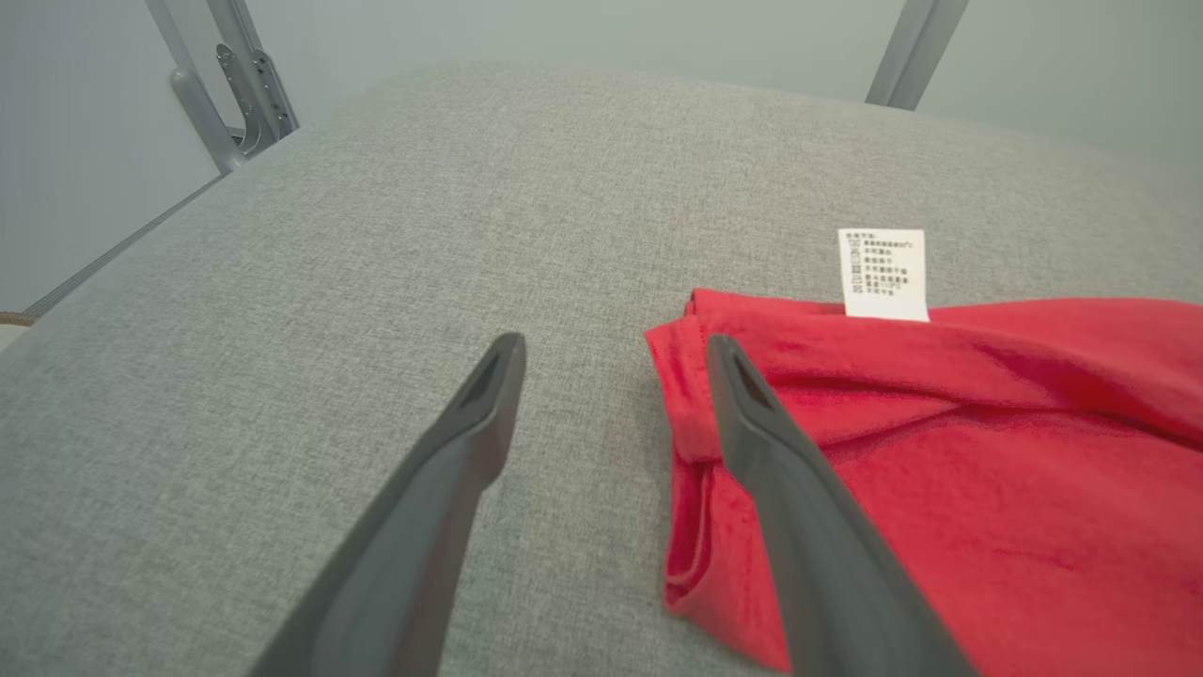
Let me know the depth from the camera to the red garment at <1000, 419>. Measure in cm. Around 14.1 cm.
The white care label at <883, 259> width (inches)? Around 1.0 in.
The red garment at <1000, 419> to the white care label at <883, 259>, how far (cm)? Around 6.3 cm.
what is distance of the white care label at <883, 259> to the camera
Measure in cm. Around 14.2 cm.
